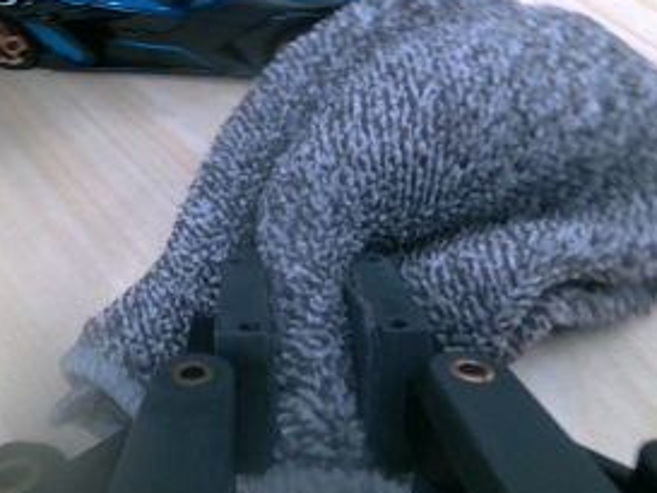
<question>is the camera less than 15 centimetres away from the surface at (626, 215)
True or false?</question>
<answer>True</answer>
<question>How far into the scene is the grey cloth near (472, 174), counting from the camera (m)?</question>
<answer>Looks like 0.090 metres.</answer>
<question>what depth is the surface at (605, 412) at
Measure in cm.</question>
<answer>12.5 centimetres.</answer>
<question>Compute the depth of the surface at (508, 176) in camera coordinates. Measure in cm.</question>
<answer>About 9.0 centimetres.</answer>
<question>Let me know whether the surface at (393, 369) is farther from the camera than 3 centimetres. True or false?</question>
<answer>True</answer>
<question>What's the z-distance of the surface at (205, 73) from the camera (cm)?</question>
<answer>Around 15.2 centimetres.</answer>
